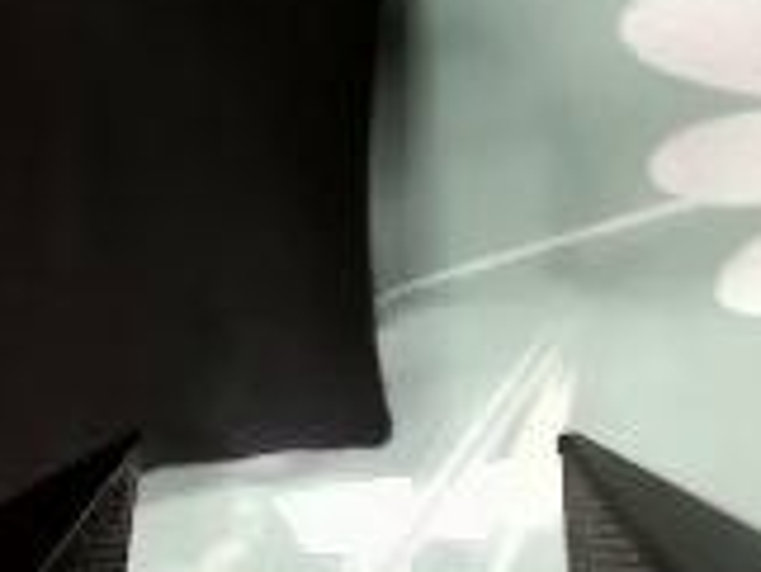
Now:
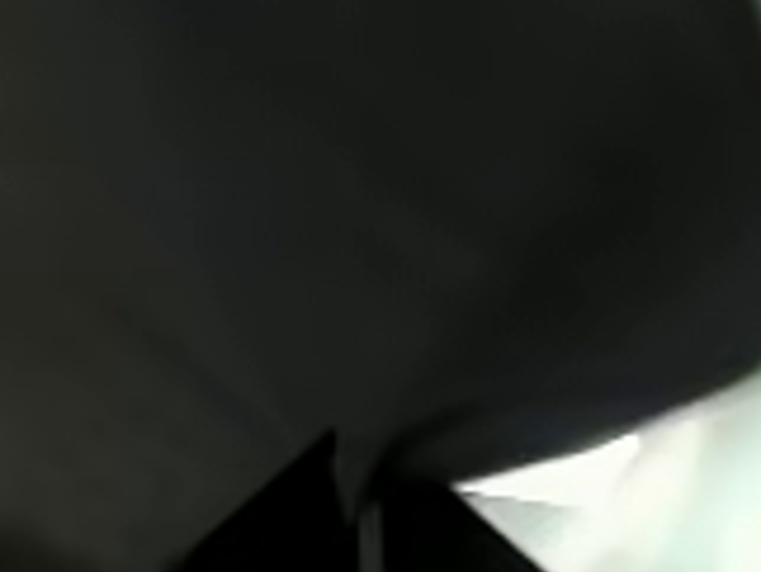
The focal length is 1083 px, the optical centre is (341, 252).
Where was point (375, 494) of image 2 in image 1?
on the gripper
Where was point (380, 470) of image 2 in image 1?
on the gripper
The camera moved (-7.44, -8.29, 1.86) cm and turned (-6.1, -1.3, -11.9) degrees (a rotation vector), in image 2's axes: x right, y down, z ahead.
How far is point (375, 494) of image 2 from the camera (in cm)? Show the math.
Same point in image 1: it moves with the camera, so can't triangulate
Estimated depth ≈ 16.7 cm
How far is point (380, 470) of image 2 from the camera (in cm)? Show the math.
Same point in image 1: it moves with the camera, so can't triangulate
Estimated depth ≈ 17.3 cm
